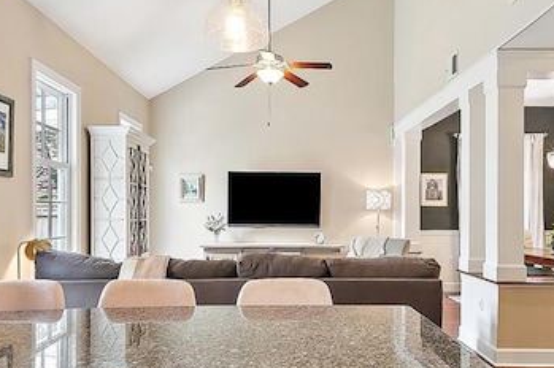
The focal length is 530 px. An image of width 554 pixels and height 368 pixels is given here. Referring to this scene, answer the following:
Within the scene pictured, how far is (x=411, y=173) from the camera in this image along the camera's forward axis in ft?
23.6

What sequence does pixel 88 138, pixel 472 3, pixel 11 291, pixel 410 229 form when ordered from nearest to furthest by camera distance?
pixel 11 291, pixel 472 3, pixel 88 138, pixel 410 229

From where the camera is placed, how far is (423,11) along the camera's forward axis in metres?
6.11

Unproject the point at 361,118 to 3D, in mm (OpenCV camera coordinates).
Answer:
(1247, -971, 7796)

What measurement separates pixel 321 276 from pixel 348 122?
4.44 m

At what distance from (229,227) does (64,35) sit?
3698 mm

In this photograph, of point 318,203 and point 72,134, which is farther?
point 318,203

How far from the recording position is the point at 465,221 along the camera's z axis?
15.6 feet

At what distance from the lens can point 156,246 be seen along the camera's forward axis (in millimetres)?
7782

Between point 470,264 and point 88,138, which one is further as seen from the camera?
point 88,138

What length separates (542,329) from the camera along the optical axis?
3956mm

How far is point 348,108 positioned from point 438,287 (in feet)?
14.6

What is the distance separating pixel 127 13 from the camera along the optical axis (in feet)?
16.3

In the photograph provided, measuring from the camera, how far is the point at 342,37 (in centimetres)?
783

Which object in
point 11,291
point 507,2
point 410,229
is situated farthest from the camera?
point 410,229

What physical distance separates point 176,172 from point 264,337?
6.51 m

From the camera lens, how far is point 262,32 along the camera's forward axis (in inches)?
75.7

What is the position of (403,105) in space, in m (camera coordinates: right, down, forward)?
(1.72, -1.06, 7.13)

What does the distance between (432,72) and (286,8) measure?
2.50 metres

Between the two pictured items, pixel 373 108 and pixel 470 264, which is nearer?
pixel 470 264

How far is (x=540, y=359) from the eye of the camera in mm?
3956

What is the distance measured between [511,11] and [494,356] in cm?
255

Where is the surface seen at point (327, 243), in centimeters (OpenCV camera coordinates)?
(74, 86, 760)
